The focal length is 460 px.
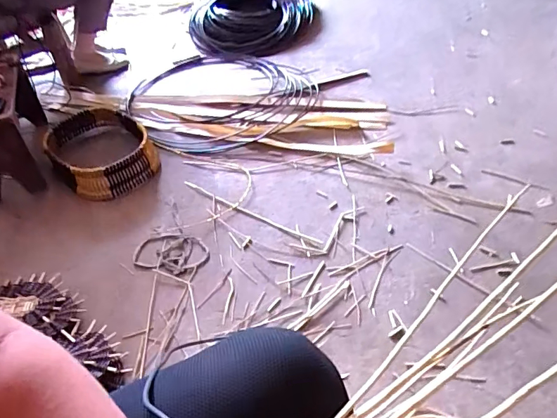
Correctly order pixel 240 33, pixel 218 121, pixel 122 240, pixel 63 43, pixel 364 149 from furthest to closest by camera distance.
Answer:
pixel 240 33 → pixel 63 43 → pixel 218 121 → pixel 364 149 → pixel 122 240

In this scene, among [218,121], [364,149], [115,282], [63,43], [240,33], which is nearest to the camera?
[115,282]

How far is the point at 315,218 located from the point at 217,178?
1.093 ft

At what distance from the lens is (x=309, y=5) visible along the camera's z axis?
2194 mm

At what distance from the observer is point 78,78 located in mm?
1932

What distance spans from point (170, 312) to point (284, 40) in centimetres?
158.0

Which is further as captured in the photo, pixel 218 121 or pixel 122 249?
pixel 218 121

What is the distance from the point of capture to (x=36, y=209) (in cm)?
138.1

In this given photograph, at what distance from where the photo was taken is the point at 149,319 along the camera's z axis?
101.8 cm

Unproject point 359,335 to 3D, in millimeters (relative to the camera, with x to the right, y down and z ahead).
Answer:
(169, 270, 989)

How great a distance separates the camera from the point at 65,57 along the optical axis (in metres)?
1.868

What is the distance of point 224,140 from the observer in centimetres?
151.2

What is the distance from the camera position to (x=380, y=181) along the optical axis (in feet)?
4.379

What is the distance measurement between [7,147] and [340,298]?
963 mm

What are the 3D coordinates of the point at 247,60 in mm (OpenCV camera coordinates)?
(-131, -599, 1899)

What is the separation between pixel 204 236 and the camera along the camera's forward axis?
1.186 metres

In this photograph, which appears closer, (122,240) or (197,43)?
(122,240)

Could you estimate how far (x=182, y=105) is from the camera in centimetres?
163.0

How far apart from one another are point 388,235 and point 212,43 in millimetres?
1437

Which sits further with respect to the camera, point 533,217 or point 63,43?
point 63,43

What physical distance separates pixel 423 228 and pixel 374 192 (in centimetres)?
17.0

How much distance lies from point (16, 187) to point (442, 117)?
137.7 centimetres

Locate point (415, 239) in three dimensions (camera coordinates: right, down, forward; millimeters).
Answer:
(336, 77, 1176)
